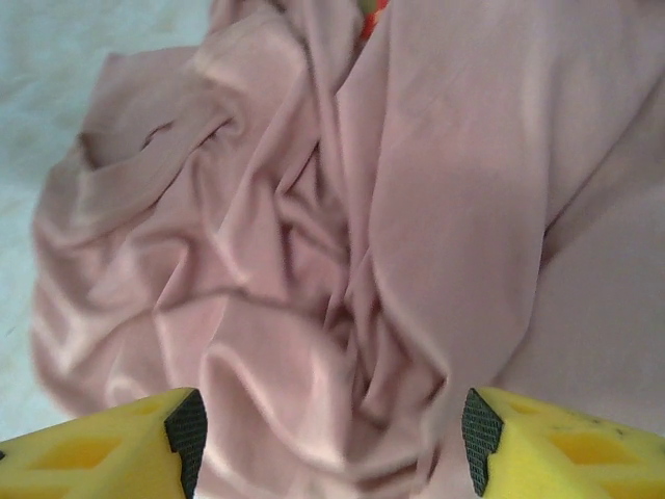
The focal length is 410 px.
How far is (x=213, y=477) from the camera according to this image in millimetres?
203

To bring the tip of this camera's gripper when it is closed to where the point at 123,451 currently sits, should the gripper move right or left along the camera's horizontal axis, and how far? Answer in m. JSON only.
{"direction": "left", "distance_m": 0.034}

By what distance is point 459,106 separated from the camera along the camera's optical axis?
191mm

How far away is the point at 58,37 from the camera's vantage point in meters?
0.332

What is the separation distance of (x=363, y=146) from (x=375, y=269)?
0.061 metres

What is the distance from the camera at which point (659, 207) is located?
17.6 centimetres

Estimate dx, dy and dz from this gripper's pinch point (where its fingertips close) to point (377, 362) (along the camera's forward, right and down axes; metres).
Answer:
(0.073, 0.018, 0.009)

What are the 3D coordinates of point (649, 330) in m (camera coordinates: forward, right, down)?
(0.167, 0.131, 0.031)

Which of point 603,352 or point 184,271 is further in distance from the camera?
point 184,271

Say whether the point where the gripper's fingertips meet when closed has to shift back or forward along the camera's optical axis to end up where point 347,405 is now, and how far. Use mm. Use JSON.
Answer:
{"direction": "forward", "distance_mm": 65}

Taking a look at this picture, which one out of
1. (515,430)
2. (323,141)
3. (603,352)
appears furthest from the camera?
(323,141)

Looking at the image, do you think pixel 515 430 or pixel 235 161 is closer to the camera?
pixel 515 430

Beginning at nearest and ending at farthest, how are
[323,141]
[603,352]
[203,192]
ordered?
[603,352] < [323,141] < [203,192]

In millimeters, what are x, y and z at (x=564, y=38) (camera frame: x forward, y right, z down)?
(176, 101, -94)

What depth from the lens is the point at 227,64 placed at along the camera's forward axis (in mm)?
233

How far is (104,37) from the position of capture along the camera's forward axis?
12.48 inches

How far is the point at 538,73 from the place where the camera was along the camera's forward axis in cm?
17.5

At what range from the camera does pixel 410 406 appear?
0.161 metres

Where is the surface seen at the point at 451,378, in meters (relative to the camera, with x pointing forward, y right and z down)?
(0.158, 0.046, 0.049)

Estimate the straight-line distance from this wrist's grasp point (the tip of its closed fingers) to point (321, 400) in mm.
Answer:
74

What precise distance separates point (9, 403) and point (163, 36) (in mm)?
275

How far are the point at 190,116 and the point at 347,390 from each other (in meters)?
0.198

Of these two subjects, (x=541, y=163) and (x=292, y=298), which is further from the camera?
(x=292, y=298)

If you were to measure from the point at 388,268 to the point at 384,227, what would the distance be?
0.019 m

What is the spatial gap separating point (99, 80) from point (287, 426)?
0.292m

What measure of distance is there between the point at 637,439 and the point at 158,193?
239mm

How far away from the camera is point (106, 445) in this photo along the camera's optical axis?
0.227ft
